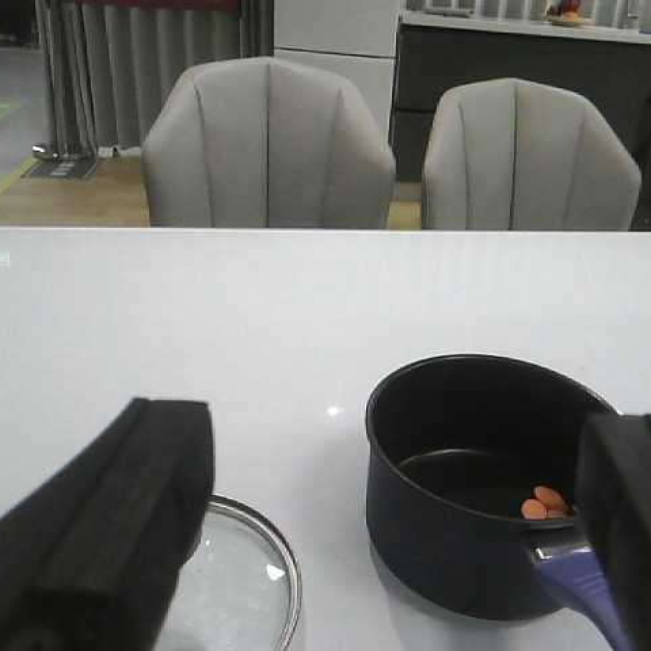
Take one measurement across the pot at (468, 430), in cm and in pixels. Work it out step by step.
Physical span ≈ 17.4 cm
Opposite edges: (495, 357), (495, 619)
Apparent span = 619 - 357 = 262 px
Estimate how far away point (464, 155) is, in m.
1.383
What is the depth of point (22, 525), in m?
0.076
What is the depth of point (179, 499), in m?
0.090
